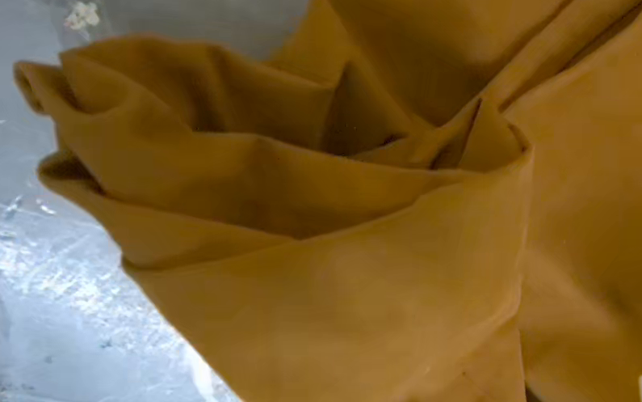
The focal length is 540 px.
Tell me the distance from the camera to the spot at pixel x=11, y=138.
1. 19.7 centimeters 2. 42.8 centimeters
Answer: 1
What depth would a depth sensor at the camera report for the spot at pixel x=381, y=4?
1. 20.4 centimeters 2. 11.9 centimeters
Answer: 1
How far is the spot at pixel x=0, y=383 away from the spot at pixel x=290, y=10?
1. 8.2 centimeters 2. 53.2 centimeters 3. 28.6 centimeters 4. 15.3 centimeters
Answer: 4
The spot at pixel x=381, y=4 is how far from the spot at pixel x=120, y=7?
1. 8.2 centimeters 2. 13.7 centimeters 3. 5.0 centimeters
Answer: 1
